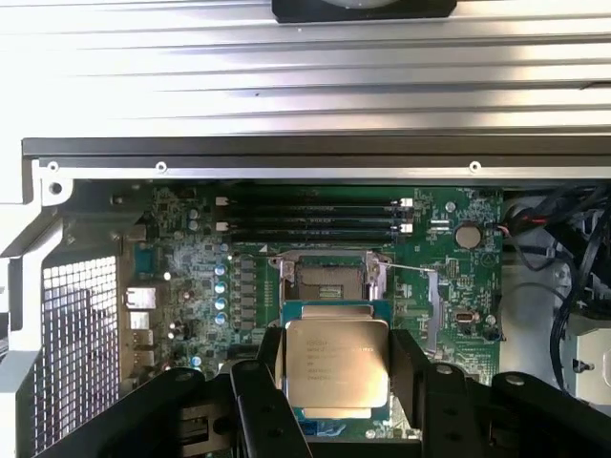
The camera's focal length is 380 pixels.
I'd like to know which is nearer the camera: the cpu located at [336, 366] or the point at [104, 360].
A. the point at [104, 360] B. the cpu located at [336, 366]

B. the cpu located at [336, 366]

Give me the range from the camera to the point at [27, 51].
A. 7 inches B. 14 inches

B. 14 inches

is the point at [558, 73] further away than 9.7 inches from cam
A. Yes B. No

A. Yes

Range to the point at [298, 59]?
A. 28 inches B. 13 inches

B. 13 inches

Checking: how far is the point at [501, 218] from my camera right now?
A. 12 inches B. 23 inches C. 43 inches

A. 12 inches

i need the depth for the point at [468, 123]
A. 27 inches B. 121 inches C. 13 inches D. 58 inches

C. 13 inches

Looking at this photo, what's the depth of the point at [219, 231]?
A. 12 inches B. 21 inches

A. 12 inches

